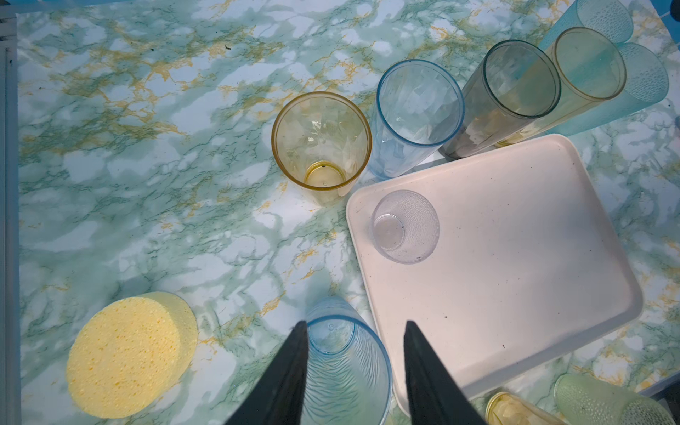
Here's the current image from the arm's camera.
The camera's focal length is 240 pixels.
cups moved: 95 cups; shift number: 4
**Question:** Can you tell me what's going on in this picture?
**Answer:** A dark two-fingered gripper is held over a marbled surface with several coloured see-through tumblers, a pale tray holding one clear cup, and a round yellow sponge-like object.

**Question:** More than 20 cm between the camera and the table at x=147, y=184? Format: JSON
**Answer:** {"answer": true}

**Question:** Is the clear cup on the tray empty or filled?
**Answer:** It looks empty.

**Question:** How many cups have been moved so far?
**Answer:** 95 cups

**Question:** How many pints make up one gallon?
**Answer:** Eight pints

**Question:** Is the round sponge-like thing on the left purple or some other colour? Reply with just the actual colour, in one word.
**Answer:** Yellow

